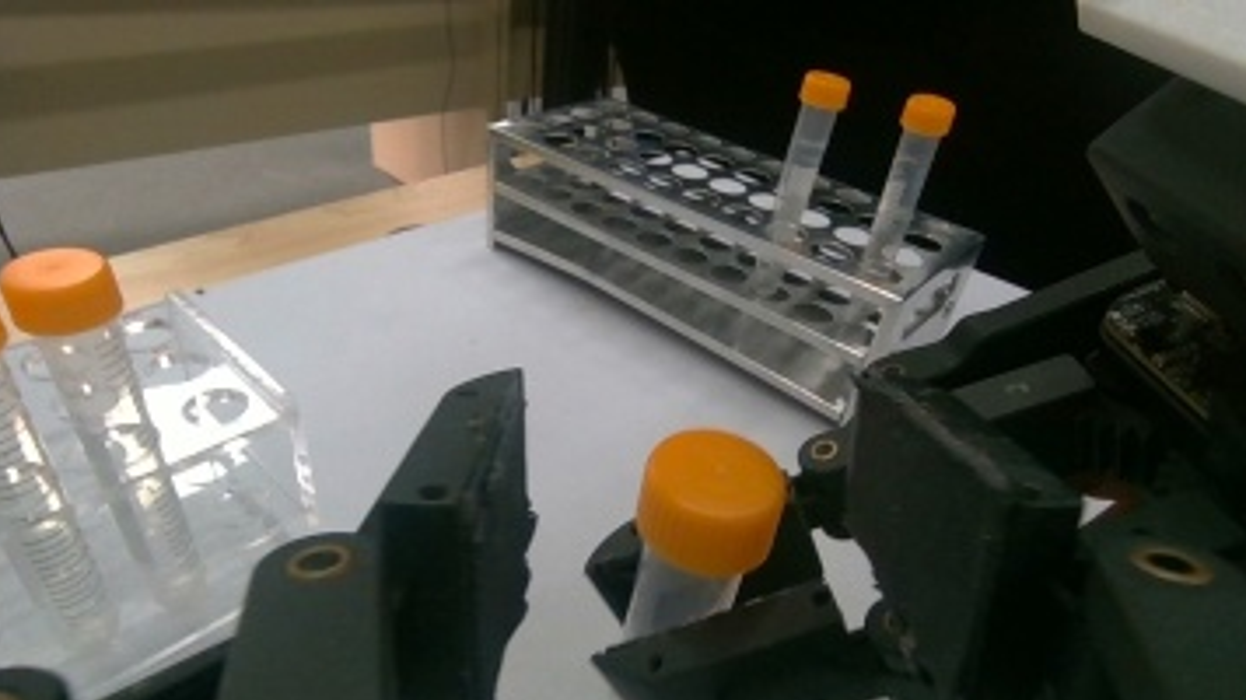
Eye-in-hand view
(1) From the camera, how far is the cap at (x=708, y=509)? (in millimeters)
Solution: 105
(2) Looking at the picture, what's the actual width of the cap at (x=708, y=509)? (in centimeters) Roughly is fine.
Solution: 2
